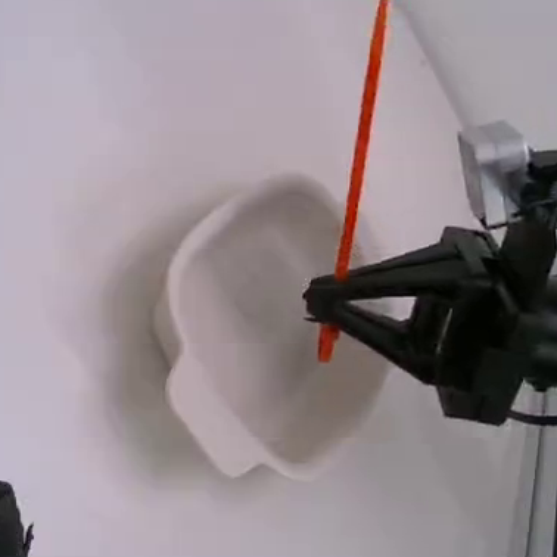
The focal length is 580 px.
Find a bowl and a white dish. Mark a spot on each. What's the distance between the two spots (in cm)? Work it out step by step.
Bowl: at (202, 386), depth ~ 25.5 cm
White dish: at (202, 431), depth ~ 24.8 cm
Gap across the image ~ 1.8 cm
Depth gap = 25.5 - 24.8 = 0.7 cm
Distance = sqrt(gap across the image**2 + depth gap**2) = sqrt(1.8**2 + 0.7**2) = 1.9 cm
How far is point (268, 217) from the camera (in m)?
0.390
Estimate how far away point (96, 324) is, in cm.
27.4
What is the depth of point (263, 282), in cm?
37.6
